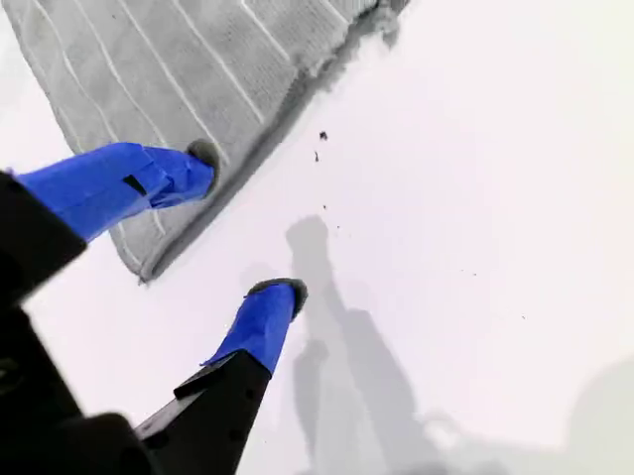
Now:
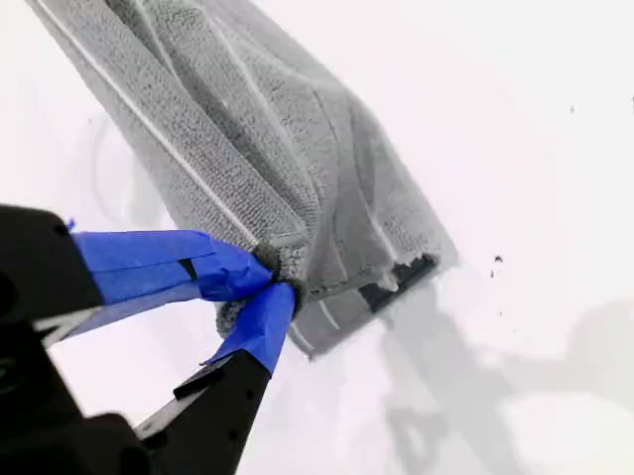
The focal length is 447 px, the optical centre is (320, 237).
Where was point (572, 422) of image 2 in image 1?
[410, 330]
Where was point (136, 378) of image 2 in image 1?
out of view
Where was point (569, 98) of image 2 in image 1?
out of view
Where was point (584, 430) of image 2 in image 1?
[424, 339]
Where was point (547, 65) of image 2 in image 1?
out of view
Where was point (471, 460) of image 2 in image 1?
[300, 398]
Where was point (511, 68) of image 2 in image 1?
out of view
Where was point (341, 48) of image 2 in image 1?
out of view
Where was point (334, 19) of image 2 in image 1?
out of view
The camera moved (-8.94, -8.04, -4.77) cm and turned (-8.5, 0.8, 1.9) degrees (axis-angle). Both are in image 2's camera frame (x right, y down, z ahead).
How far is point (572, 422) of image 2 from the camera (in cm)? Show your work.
In image 1: (410, 330)
Lens distortion: small
Without the rotation = (410, 330) rotated by (8.5, -0.8, -1.9) degrees = (404, 259)
Disparity in x = 404 - 572 = -168 px
Pixels from centre = 404 - 320 = 84 px
Depth = (focal length * move right - pixels from centre * move ahead) / disparity = (447 * (-8.94) - 84 * (-4.77)) / (-168) = (-3996.18 - (-400.68)) / (-168) = -3595.5 / (-168) = 21.4 cm
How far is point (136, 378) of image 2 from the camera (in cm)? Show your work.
In image 1: out of view, so can't triangulate
Depth by eye ≈ 34.8 cm
